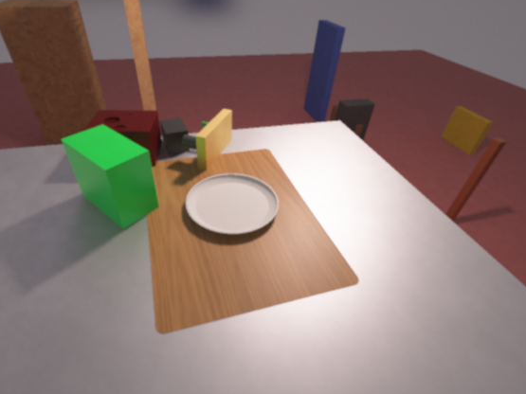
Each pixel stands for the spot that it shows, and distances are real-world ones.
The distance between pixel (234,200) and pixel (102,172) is 224 mm.
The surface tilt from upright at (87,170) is 0 degrees.
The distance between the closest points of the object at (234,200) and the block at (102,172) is 48 mm.
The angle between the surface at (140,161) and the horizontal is 90 degrees.
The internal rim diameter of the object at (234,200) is 158 mm.
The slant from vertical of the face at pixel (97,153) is 90 degrees.
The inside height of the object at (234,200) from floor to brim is 10 mm.
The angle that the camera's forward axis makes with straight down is 51 degrees.
